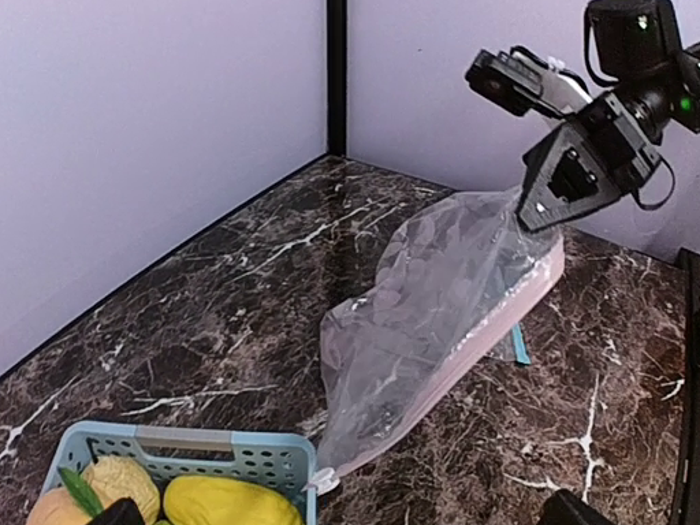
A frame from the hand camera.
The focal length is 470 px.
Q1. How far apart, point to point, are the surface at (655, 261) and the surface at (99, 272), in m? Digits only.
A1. 0.854

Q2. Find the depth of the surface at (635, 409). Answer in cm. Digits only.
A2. 43.8

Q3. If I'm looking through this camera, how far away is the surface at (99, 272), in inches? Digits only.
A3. 22.9

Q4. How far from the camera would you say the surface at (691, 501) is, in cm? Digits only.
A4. 33.9

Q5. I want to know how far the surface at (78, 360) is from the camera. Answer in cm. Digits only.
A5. 48.6

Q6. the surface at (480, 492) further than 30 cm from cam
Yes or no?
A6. Yes

